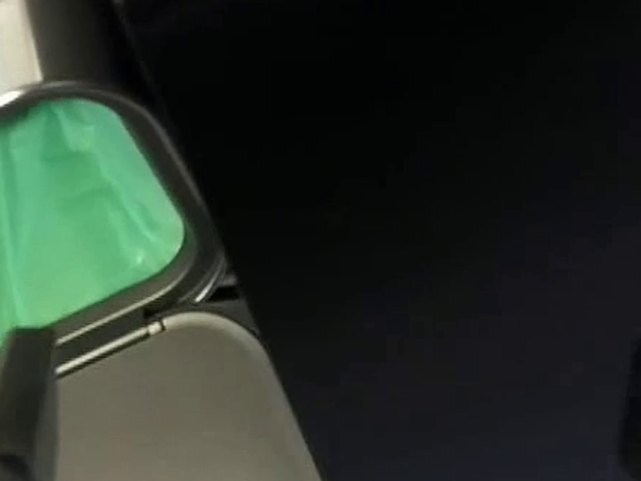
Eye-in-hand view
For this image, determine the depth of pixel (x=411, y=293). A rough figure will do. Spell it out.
two hundred thirteen millimetres
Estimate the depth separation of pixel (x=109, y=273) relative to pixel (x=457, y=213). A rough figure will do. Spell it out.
one hundred seventy-three millimetres
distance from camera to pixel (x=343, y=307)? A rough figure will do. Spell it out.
two hundred nine millimetres
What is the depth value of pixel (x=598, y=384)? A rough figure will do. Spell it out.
two hundred sixty-three millimetres
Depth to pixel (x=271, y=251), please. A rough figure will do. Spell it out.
one hundred ninety millimetres
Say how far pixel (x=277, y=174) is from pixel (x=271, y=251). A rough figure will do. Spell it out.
nineteen millimetres
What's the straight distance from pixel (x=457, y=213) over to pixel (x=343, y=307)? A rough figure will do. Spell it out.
twenty-eight millimetres
